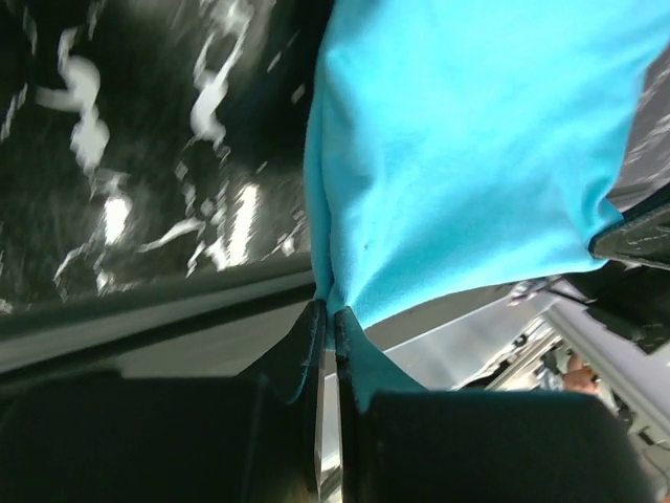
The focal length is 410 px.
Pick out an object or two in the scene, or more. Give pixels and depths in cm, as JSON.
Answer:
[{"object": "cloth", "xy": [471, 147], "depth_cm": 19.5}]

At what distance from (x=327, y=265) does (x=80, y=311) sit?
0.312ft

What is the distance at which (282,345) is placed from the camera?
9.8cm

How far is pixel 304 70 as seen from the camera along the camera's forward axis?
0.131 meters

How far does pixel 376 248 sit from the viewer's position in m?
0.167

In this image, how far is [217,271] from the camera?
0.180m

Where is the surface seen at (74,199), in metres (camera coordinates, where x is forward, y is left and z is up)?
(0.120, 0.077, 0.016)

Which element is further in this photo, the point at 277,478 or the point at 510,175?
the point at 510,175

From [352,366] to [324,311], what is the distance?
0.140ft

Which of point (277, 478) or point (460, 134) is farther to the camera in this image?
point (460, 134)

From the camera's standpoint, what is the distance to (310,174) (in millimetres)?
136

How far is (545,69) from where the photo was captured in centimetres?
19.4

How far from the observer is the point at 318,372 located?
0.265 feet

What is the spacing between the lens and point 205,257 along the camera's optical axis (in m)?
0.169

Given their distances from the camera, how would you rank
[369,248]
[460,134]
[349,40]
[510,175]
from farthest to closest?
[510,175] → [460,134] → [369,248] → [349,40]

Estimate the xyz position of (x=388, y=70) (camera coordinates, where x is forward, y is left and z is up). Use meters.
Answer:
(0.143, -0.018, 0.065)

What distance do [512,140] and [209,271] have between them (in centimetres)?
16.3
